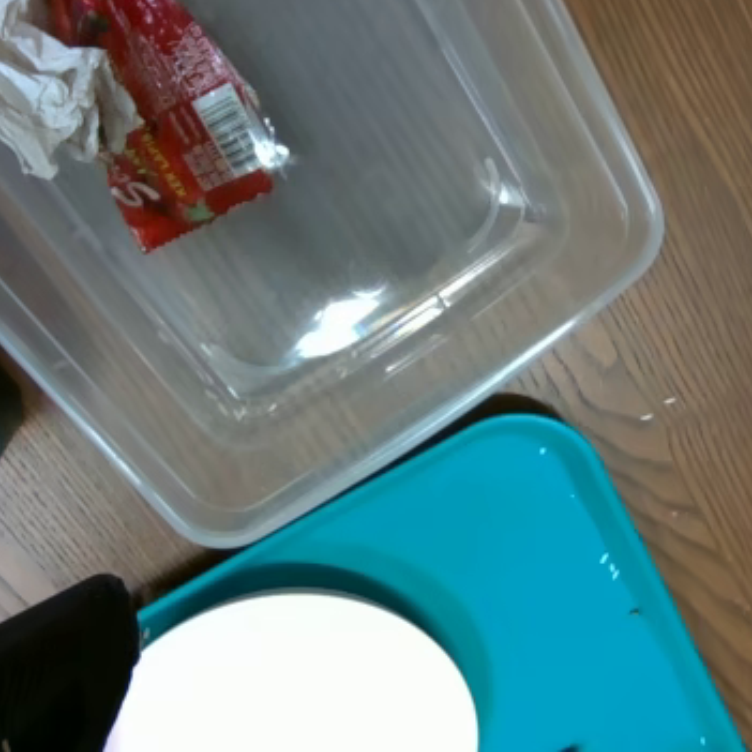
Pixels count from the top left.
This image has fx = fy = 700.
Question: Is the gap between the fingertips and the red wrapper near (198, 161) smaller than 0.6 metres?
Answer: yes

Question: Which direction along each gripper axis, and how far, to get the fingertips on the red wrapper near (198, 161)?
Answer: left 0.105 metres; up 0.026 metres; forward 0.205 metres

